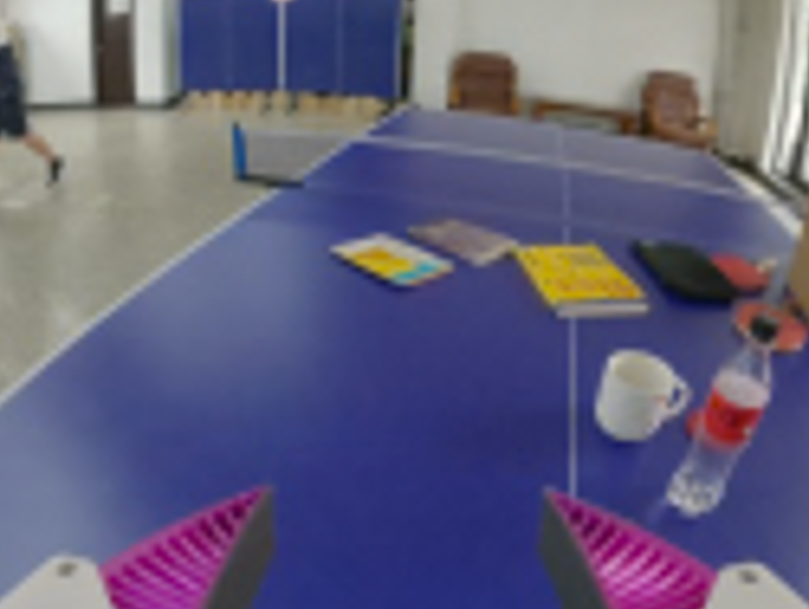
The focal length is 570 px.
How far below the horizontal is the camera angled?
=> 28°
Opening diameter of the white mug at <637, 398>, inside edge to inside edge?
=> 0.082 metres
